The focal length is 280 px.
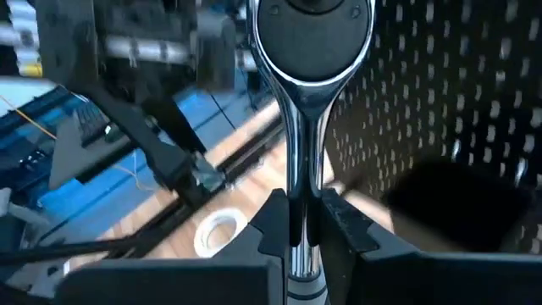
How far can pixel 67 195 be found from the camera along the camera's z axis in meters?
2.754

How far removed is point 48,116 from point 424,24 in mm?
3139

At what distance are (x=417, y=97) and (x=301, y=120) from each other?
0.224m

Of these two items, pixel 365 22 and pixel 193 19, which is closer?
pixel 365 22

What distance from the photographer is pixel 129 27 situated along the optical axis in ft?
0.650

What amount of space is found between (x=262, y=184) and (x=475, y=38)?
0.514 meters

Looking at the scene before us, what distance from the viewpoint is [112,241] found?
57.3cm

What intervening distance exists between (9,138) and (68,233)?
1.046 meters

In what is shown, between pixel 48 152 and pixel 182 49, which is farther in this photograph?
pixel 48 152

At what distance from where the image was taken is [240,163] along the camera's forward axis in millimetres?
723

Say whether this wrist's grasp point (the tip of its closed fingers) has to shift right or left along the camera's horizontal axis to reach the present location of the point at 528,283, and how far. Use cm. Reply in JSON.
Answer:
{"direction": "right", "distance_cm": 2.2}

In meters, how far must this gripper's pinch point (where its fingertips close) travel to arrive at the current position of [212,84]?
0.142

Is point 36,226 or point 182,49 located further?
point 36,226

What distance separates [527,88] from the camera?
18.8cm

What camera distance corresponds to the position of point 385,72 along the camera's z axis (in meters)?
0.275

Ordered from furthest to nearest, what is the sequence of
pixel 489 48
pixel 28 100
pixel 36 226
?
pixel 28 100, pixel 36 226, pixel 489 48

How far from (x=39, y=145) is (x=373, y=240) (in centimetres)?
341.2

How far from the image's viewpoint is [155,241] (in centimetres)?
62.6

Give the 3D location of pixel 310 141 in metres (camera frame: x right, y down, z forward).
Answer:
(0.011, -0.004, 0.089)

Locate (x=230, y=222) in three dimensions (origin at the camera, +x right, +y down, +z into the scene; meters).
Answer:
(-0.098, 0.147, 0.592)

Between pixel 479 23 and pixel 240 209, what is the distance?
0.529 metres

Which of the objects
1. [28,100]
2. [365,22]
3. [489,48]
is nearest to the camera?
[365,22]

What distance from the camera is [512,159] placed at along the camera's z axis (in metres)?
0.228

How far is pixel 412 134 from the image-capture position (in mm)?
301

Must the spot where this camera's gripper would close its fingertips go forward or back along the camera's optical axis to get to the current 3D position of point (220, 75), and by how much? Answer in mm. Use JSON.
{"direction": "forward", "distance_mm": 105}

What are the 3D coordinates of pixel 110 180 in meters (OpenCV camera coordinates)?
(-1.623, 0.261, 2.663)

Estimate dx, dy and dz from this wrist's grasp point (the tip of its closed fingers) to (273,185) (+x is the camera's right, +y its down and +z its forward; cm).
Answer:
(-1.7, 5.5, 52.3)
